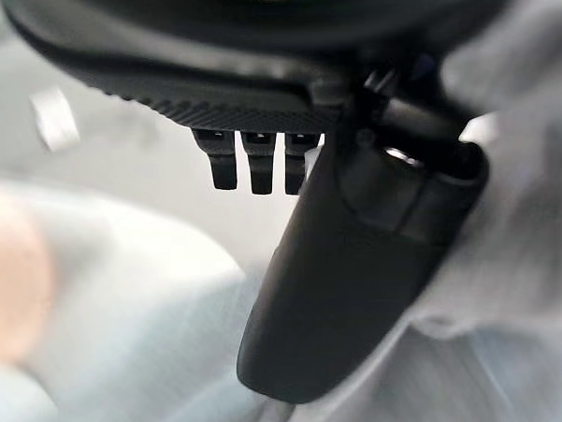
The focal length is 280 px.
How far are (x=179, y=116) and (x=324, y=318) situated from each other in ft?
0.230

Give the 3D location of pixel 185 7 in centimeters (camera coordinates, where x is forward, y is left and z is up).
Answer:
(4.8, 1.5, 3.3)

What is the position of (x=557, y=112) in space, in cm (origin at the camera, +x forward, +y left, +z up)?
(7.1, -7.0, 2.5)

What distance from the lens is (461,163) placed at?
0.063 m

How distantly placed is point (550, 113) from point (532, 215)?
28mm

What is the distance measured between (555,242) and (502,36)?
0.062 m

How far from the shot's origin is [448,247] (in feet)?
0.255

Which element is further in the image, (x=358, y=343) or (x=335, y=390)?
(x=335, y=390)

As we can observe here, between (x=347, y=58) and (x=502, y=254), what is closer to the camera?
(x=347, y=58)

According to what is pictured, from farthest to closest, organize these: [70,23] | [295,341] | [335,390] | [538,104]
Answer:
[335,390]
[295,341]
[538,104]
[70,23]

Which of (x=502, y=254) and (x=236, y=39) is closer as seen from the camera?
(x=236, y=39)

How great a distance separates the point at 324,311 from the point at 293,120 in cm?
5.5

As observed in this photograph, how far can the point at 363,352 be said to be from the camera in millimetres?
92

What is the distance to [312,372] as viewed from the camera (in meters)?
0.103

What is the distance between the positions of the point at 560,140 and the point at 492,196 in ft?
0.070

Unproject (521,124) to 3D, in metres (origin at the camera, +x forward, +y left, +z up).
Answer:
(0.076, -0.065, 0.023)

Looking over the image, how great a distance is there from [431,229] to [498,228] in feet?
0.108

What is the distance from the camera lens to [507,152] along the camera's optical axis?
0.257 ft

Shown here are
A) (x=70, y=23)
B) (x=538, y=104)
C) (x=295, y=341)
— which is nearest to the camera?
(x=70, y=23)

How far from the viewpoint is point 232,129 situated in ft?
0.258

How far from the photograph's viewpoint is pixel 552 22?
5.3 cm

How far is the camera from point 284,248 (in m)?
0.084

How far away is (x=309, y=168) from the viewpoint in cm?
12.6
